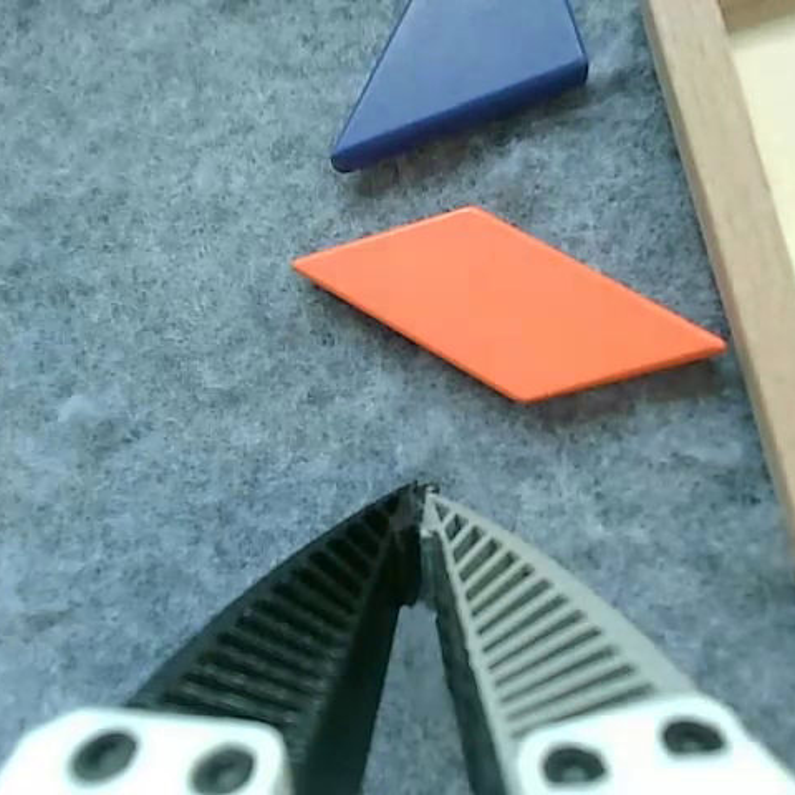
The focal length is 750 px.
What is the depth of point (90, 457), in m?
0.14
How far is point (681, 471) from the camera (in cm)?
12.7
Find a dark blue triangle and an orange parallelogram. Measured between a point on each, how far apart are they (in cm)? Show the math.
Dark blue triangle: pixel (467, 68), depth ≈ 12.8 cm
Orange parallelogram: pixel (507, 302), depth ≈ 12.4 cm
Offset across the image ≈ 4.1 cm
Depth offset = 12.8 - 12.4 = 0.4 cm
Straight-line distance = √(offset across the image² + depth offset²) = √(4.1² + 0.4²) = 4.1 cm
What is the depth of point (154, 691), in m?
0.09
